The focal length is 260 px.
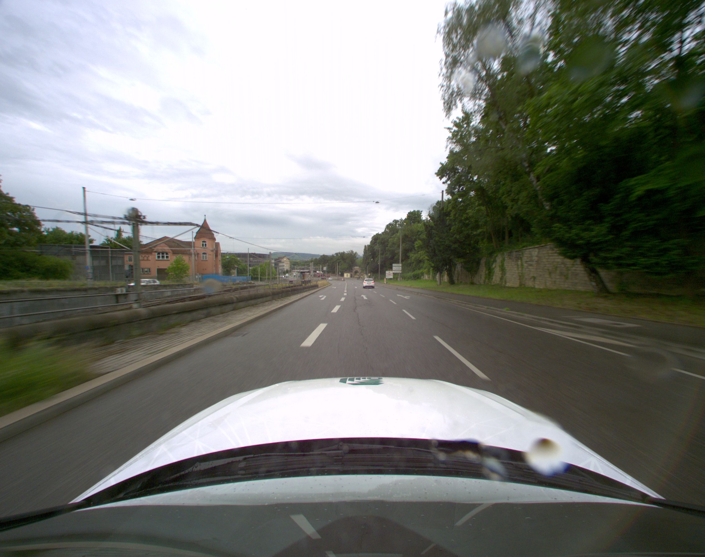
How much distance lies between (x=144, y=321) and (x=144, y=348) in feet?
5.51

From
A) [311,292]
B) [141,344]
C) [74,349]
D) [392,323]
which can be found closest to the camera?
[74,349]

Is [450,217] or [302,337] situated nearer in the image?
[302,337]

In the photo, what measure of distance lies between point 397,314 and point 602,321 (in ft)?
20.6

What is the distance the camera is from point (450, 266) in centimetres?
3032

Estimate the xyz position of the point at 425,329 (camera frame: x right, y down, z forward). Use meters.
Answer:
(1.95, 1.48, 7.56)

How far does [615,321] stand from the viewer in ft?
25.0

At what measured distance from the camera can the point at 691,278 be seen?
31.5 ft

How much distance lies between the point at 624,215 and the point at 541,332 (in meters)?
6.76

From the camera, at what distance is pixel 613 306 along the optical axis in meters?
10.1

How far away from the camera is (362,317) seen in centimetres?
1005

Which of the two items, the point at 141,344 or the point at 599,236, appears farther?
the point at 599,236

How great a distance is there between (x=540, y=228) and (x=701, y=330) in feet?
25.5

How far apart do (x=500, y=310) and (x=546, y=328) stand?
3.53 m

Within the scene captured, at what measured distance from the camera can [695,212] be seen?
10796 mm

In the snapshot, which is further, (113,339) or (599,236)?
(599,236)

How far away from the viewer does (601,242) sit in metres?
10.4

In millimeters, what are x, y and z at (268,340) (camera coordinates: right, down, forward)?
(-2127, 1512, 6343)

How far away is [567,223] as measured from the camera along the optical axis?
12.2m

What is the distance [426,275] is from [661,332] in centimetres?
4041

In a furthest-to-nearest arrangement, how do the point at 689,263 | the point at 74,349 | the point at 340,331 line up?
the point at 689,263 > the point at 340,331 > the point at 74,349

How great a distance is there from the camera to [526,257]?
20.4 m

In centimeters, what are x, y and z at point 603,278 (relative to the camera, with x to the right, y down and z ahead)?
(1333, 7, 1427)
